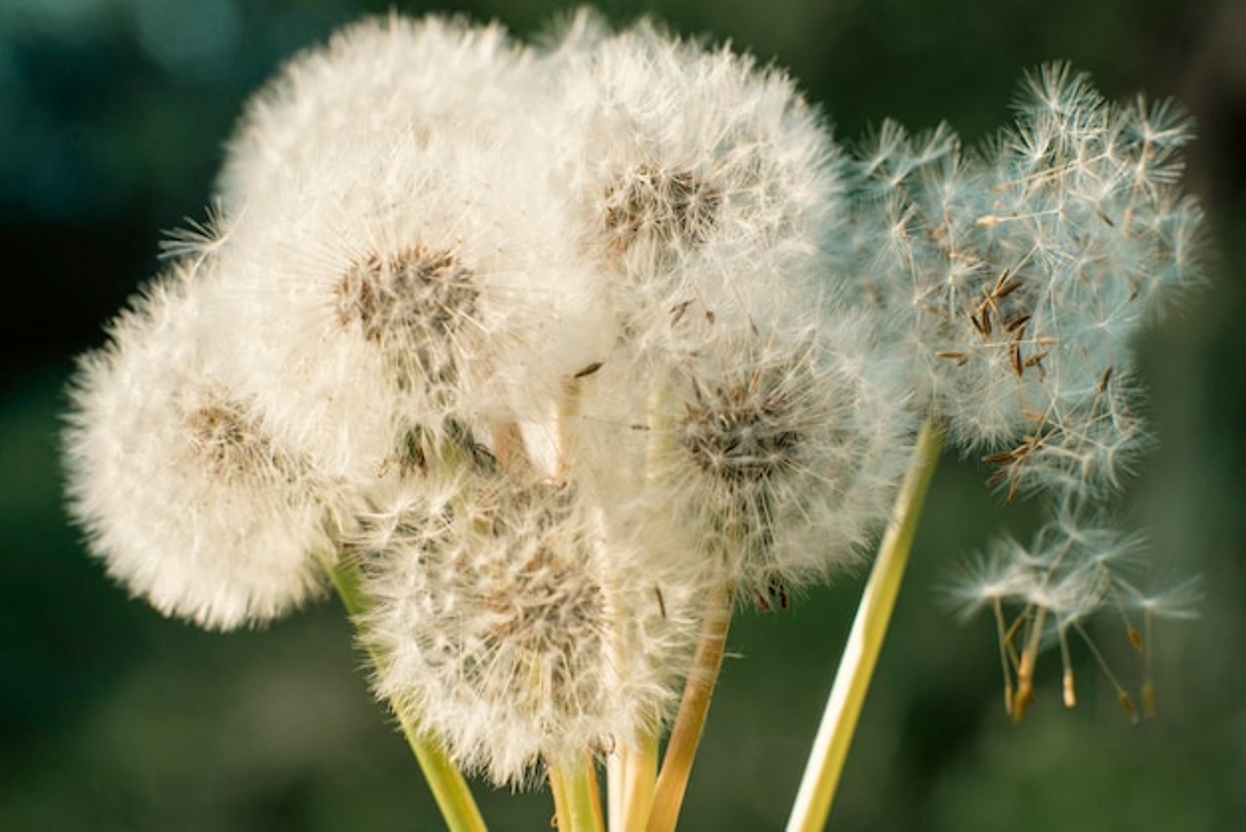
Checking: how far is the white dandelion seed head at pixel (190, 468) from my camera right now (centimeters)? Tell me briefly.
25.3 centimetres.
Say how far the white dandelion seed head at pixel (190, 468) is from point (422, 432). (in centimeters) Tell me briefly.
About 3.5 centimetres, straight-line.
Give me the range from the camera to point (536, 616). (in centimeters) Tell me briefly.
Somewhere near 23.5 centimetres.
